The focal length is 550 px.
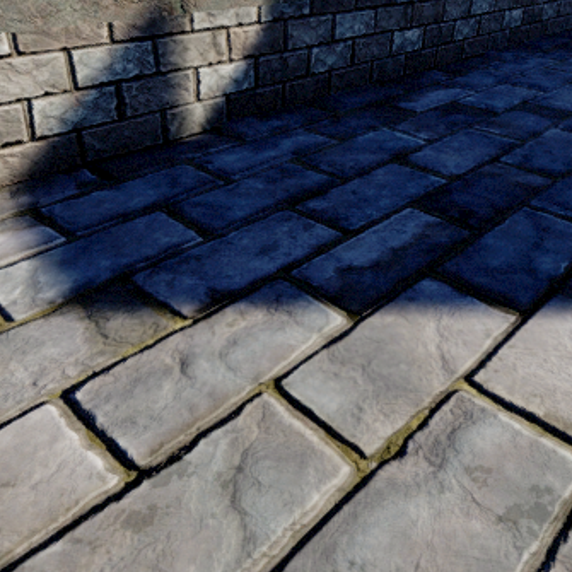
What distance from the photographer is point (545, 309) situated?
144cm

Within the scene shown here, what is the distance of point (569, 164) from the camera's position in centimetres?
226

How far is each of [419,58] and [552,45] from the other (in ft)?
5.93

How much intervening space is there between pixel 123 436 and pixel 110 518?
0.17m

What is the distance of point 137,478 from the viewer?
984 millimetres

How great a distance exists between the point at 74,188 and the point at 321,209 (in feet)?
3.01

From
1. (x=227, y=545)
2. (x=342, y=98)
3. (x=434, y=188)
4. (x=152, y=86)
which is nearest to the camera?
(x=227, y=545)

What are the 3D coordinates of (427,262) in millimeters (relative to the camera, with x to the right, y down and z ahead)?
(425, -78, 1646)

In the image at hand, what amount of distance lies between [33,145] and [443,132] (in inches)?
72.0

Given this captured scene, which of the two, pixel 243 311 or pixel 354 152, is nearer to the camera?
pixel 243 311

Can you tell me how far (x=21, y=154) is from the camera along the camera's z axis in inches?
77.5

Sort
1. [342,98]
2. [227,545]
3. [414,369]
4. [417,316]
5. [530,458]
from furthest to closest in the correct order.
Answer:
[342,98] > [417,316] > [414,369] > [530,458] > [227,545]

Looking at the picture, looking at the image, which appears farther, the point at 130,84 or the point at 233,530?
the point at 130,84

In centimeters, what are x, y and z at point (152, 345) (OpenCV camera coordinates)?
(-31, 13, 129)

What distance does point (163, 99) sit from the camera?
2291 mm

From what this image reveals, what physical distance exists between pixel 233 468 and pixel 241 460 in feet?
0.07

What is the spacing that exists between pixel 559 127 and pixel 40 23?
7.82 ft

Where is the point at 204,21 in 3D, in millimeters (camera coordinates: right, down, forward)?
(-355, -1145, 2265)

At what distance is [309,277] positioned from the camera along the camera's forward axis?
155 centimetres

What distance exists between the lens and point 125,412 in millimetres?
1113

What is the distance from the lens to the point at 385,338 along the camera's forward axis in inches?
51.9

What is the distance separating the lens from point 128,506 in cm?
94
